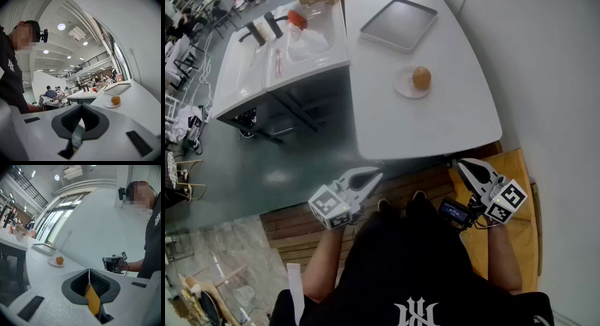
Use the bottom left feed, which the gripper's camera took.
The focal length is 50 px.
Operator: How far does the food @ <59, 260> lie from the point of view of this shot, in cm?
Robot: Approximately 41.2 centimetres
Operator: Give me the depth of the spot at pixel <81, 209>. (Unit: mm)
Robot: Approximately 1229 millimetres
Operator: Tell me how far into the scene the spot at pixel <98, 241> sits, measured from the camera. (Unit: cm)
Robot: Approximately 81.0 centimetres
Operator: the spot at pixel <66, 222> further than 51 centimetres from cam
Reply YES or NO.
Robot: YES
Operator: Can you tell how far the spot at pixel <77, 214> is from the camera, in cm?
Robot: Approximately 122.1 centimetres
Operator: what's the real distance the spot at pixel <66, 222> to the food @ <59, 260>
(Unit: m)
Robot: Approximately 1.166 metres
